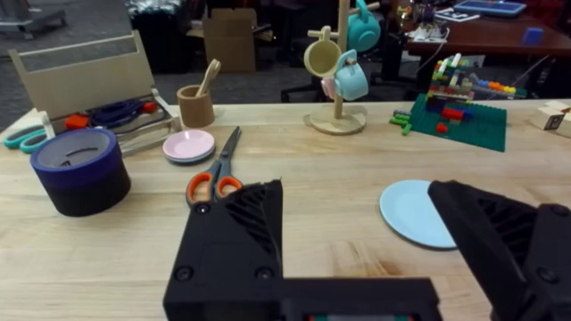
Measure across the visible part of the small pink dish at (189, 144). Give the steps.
Real size ≈ 7.8 cm
Edges: (162, 146), (213, 142)
Apparent size = √((213 - 162)² + (146 - 142)²) = 51 px
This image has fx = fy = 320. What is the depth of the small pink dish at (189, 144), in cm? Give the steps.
Depth = focal length × real size / apparent size = 320 × 7.8 / 51 = 48.9 cm
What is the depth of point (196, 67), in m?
3.239
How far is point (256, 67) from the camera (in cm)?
332.8
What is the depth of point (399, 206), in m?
0.416
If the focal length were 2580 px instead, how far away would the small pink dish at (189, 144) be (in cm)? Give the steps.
Depth = focal length × real size / apparent size = 2580 × 7.8 / 51 = 394.6 cm
